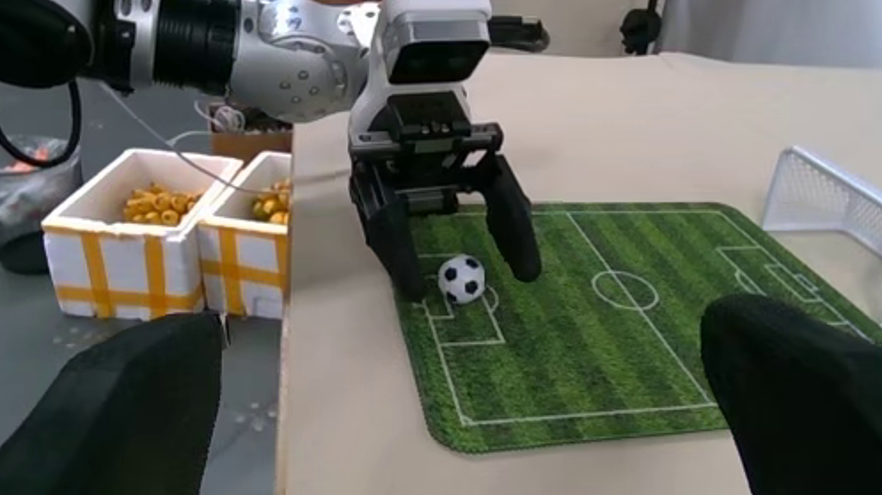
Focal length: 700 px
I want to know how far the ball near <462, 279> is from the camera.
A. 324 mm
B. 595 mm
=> A.
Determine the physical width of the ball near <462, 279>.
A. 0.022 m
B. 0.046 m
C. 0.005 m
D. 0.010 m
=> A.
